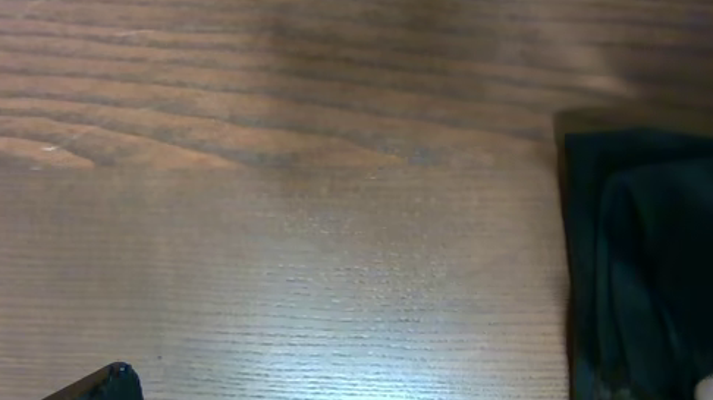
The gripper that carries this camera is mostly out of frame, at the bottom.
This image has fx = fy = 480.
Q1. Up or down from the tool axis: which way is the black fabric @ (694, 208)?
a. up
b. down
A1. b

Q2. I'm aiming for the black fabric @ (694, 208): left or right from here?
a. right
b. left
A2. a

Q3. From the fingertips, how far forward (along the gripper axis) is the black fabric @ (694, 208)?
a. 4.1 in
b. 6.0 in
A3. b

